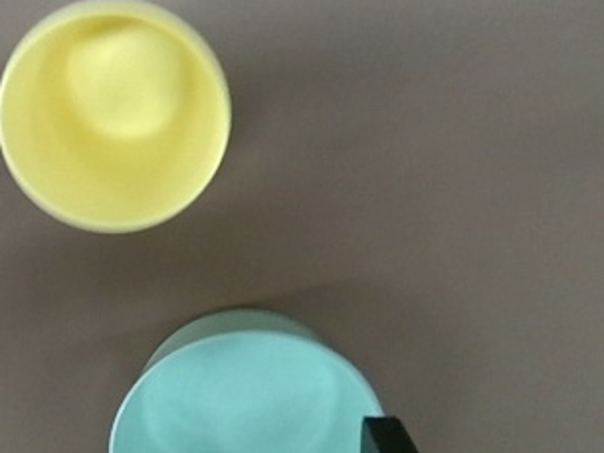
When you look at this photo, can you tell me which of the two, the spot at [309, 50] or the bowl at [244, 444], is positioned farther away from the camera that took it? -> The bowl at [244, 444]
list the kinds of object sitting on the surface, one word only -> Cups
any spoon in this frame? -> No, no spoon in view.
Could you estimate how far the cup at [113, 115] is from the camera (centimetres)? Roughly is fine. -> 32 cm
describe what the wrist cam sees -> Two open cups sit on a plain grey-brown surface, a yellow one at the upper left and a light-blue one cut off by the bottom edge. A small black piece, probably a gripper tip, shows at the bottom next to the blue one. The rest of the surface is empty.
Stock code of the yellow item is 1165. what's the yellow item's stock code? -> The yellow item's stock code is 1165.
